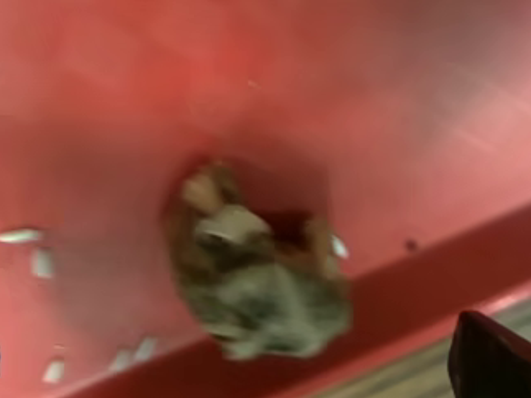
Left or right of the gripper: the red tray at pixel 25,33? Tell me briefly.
Easy: left.
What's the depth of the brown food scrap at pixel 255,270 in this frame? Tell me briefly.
10.2 centimetres or so.
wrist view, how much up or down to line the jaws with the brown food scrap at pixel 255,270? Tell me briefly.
About 0.7 centimetres up.
